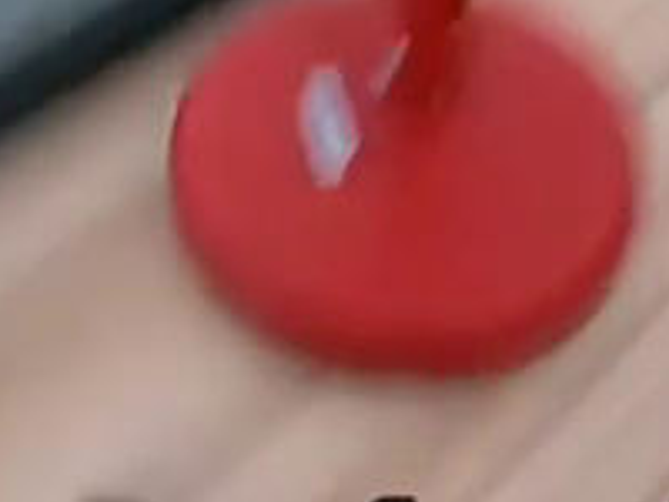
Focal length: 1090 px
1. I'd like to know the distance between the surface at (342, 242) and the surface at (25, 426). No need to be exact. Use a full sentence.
The 3D distance between the surface at (342, 242) and the surface at (25, 426) comes to 10 cm.
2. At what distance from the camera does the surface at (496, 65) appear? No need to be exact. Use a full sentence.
The camera depth at the surface at (496, 65) is 36 cm.
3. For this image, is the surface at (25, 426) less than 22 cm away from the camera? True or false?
false
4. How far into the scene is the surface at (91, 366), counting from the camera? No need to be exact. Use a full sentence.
The surface at (91, 366) is at a depth of 33 cm.
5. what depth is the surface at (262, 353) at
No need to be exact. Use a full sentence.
The surface at (262, 353) has a depth from the camera of 33 cm.
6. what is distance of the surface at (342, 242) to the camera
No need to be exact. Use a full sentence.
The surface at (342, 242) lies at roughly 32 cm from the camera.
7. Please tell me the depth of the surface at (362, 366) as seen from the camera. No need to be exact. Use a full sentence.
Along the camera's viewing axis, the surface at (362, 366) is 32 cm out.
